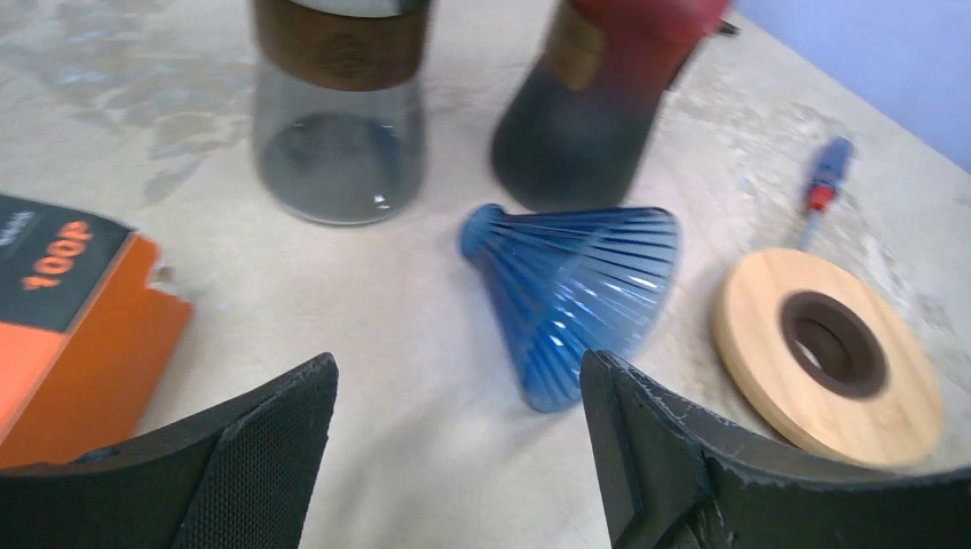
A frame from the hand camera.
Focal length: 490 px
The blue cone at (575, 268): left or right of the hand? Right
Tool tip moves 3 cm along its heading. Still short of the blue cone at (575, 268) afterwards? Yes
